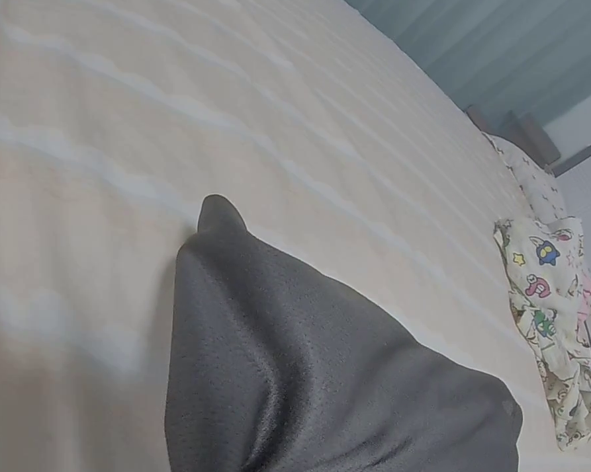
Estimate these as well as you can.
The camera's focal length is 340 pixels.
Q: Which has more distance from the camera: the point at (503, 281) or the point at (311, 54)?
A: The point at (503, 281).
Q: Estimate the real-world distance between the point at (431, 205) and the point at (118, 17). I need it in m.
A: 0.355 m.
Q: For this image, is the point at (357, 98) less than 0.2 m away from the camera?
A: No.
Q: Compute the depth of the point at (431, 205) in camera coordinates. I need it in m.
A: 0.402 m.
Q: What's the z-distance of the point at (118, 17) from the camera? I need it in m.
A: 0.210 m.
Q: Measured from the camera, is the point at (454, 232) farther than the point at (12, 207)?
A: Yes.
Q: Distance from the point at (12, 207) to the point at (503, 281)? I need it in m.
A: 0.584 m.
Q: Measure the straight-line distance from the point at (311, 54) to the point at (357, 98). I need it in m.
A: 0.077 m.
